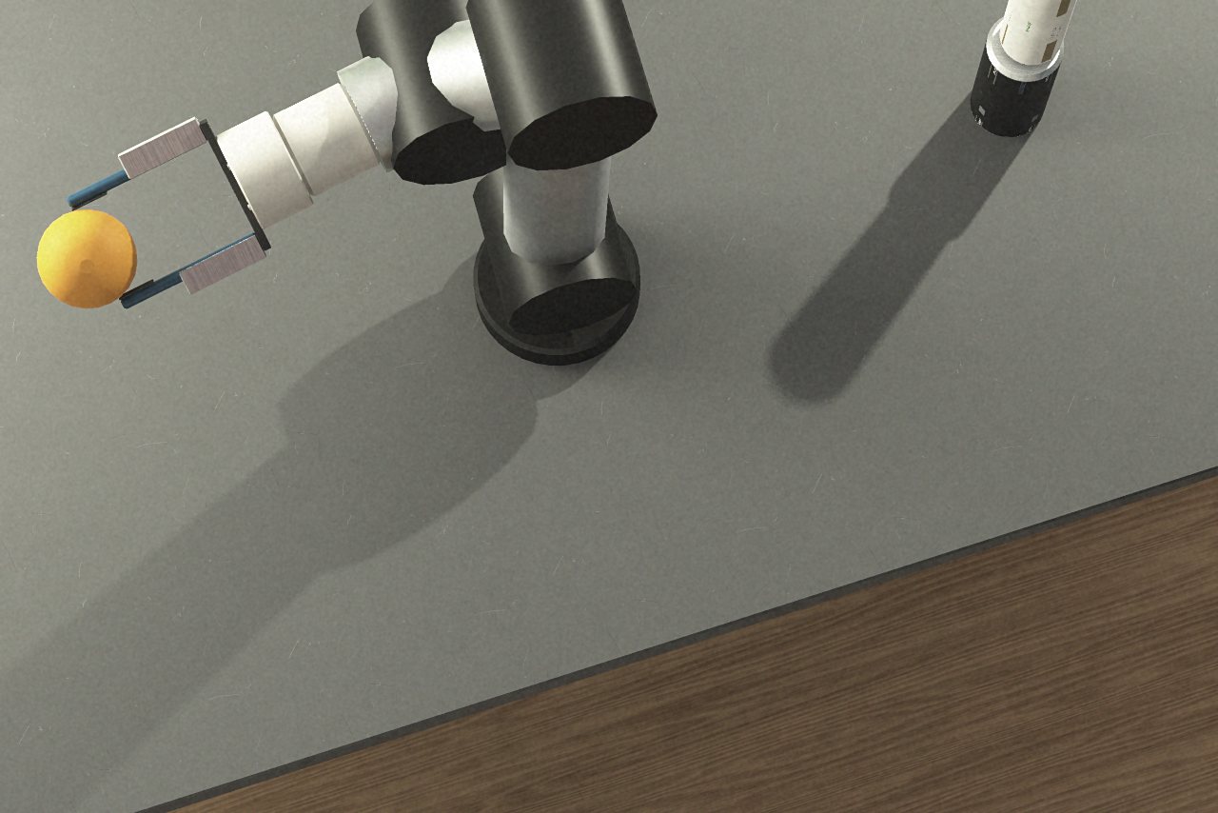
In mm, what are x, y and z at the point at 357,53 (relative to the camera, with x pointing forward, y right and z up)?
(2400, -226, 317)

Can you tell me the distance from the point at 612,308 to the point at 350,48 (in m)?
0.376

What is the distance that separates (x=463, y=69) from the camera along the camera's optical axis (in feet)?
6.333

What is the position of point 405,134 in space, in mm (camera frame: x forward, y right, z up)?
(1967, -150, 200)

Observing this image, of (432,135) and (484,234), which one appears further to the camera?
(484,234)

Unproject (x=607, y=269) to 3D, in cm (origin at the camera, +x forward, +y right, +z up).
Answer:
(216.8, -0.1, 11.1)

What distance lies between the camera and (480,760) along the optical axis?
3101 millimetres

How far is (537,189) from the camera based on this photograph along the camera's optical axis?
2.028 meters

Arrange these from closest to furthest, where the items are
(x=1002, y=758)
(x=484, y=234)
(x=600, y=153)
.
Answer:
(x=600, y=153), (x=484, y=234), (x=1002, y=758)

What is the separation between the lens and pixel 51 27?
2.410 metres

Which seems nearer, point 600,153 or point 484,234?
point 600,153

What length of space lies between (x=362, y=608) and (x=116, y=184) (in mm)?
447

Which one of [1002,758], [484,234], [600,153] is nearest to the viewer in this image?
[600,153]

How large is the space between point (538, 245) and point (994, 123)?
1.530 ft

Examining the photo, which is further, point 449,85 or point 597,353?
point 597,353

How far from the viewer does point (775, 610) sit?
7.333 ft

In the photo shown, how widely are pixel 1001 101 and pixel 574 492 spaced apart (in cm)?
50.0

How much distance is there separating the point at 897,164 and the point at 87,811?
89.2 centimetres

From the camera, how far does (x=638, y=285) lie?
2.292m

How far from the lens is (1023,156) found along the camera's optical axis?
2.363 meters

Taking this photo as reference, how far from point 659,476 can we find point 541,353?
0.145 m

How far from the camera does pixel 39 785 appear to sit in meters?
2.189

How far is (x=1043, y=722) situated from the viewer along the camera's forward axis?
3111 millimetres
